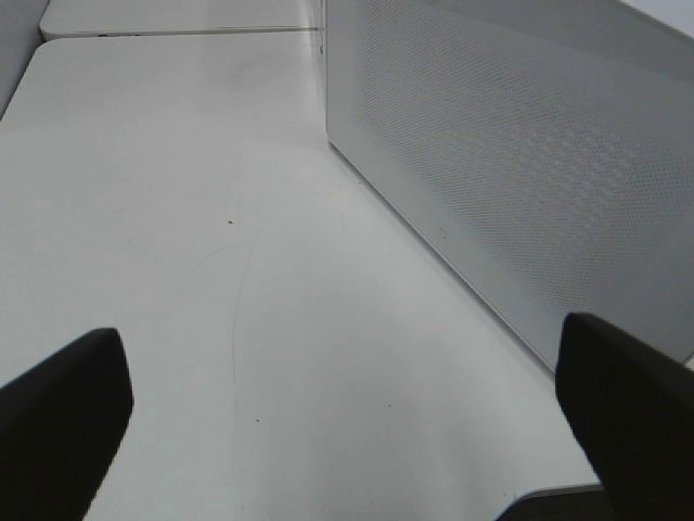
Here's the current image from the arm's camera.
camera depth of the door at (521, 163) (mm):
319
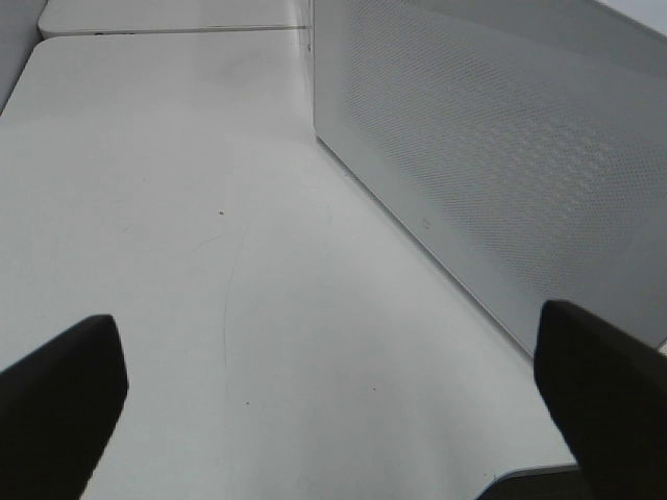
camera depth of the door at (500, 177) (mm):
327
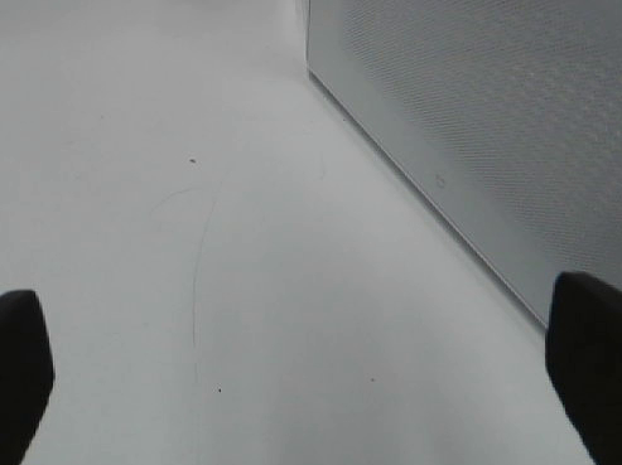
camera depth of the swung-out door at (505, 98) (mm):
346
